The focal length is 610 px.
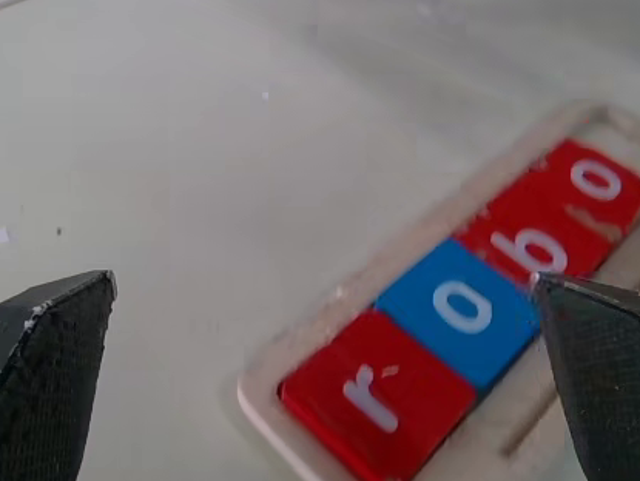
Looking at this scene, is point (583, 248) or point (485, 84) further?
point (485, 84)

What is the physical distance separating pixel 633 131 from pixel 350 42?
10.6 cm

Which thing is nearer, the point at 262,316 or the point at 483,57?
the point at 262,316

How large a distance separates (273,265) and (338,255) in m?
0.02

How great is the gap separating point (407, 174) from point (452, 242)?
38 millimetres

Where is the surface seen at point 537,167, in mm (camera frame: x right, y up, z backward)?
(66, 22, -192)

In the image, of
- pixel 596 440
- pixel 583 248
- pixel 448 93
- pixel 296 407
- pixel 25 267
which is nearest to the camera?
pixel 596 440

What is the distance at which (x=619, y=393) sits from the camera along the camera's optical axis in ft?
0.27

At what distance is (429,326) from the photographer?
0.15 meters

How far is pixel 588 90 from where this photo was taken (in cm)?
24.0

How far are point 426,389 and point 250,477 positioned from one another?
0.04m

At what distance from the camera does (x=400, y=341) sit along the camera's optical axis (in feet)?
0.47

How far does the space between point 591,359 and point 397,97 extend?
0.15 meters

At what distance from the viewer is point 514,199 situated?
0.18 meters

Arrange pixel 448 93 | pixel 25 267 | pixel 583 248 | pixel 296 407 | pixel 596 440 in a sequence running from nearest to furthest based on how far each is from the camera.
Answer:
1. pixel 596 440
2. pixel 296 407
3. pixel 25 267
4. pixel 583 248
5. pixel 448 93

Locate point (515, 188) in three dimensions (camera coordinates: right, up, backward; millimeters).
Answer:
(57, 15, -184)

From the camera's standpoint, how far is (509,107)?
0.23 meters

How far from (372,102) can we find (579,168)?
0.07 m

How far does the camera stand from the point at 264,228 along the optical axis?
0.568ft

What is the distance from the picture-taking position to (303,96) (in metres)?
0.21

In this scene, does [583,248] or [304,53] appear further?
[304,53]

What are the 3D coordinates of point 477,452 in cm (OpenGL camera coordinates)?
(3.4, -4.6, -13.3)

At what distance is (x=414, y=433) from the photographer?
12.9cm
